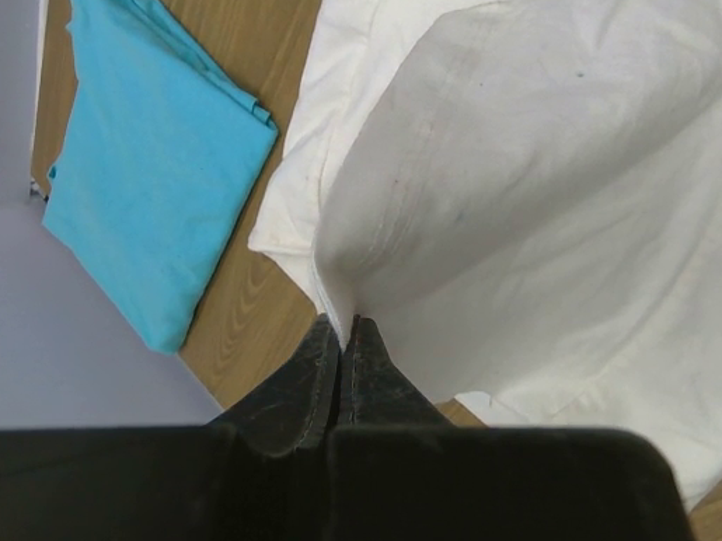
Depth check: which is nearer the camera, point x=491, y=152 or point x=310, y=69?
Point x=491, y=152.
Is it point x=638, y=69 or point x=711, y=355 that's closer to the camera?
Point x=638, y=69.
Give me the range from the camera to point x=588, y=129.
19.4 cm.
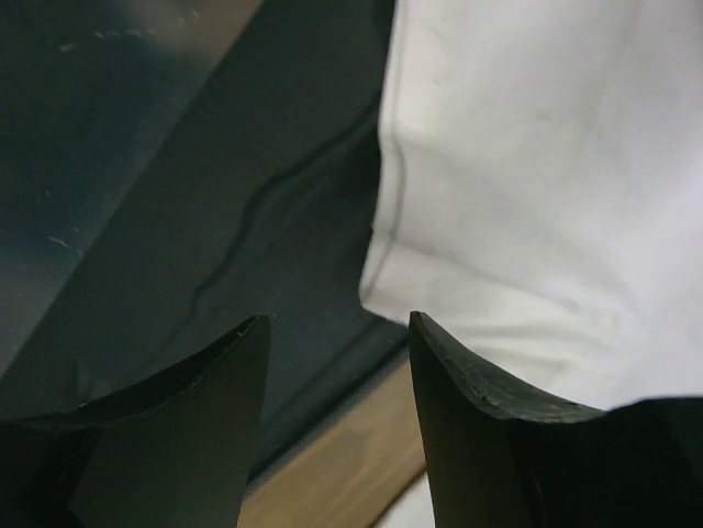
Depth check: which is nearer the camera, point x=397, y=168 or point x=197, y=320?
Point x=397, y=168.
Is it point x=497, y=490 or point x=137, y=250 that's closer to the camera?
Point x=497, y=490.
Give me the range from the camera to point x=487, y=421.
6.2 cm.
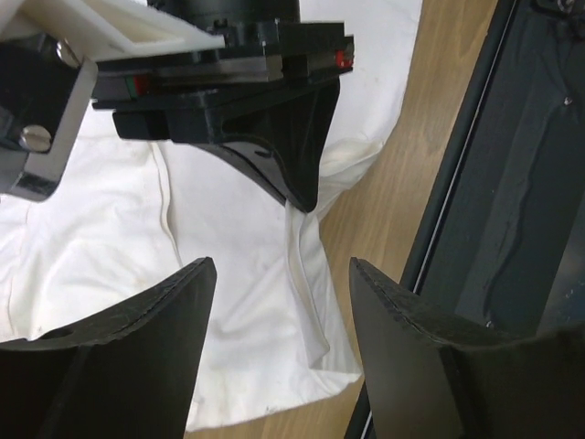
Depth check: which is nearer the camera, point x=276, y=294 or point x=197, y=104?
Point x=197, y=104.
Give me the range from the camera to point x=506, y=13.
36.4 cm.
